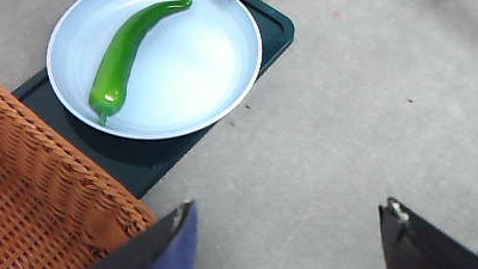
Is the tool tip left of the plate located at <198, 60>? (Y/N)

N

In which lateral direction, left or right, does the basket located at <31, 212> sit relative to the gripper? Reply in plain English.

Left.

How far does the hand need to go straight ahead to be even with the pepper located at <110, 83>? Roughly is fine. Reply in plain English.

About 371 millimeters.

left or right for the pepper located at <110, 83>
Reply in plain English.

From what I can see, left.

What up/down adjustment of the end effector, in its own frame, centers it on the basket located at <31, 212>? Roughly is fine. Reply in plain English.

It's 163 millimeters down.

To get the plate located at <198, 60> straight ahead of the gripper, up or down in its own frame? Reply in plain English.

Move the gripper down.

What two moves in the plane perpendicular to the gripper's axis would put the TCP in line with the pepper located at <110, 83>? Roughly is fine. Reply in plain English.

It's 167 millimeters left and 82 millimeters down.

